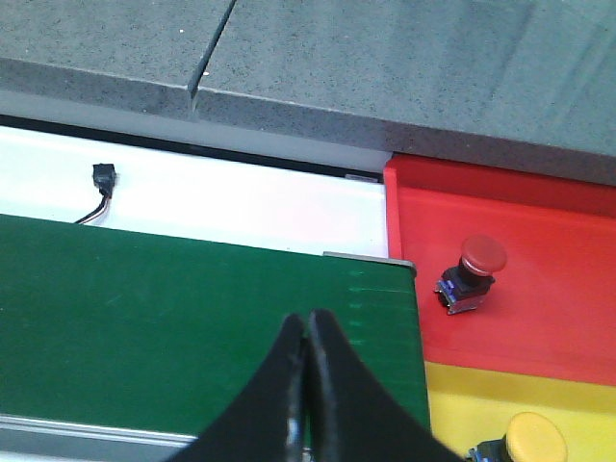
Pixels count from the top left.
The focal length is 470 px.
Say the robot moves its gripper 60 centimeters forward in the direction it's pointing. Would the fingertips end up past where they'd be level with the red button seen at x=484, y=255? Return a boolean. true
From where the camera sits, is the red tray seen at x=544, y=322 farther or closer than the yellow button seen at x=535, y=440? farther
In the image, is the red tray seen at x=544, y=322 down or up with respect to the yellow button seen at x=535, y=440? up
